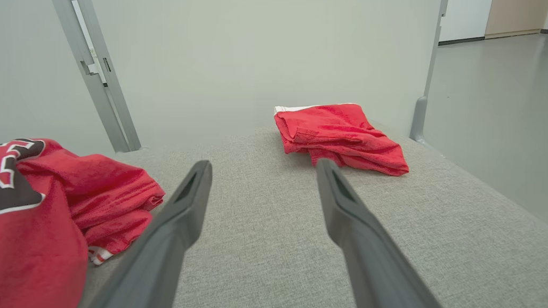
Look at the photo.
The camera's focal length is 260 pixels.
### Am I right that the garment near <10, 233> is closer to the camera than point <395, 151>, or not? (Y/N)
Y

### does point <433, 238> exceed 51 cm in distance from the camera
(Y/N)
N

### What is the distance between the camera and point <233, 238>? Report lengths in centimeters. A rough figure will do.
26 cm from the camera.

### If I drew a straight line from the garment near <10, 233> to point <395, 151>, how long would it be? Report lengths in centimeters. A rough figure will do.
Around 39 cm.

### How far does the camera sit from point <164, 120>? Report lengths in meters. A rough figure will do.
About 0.73 m from the camera.

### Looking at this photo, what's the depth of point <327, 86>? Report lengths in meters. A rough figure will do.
0.82 m or so.

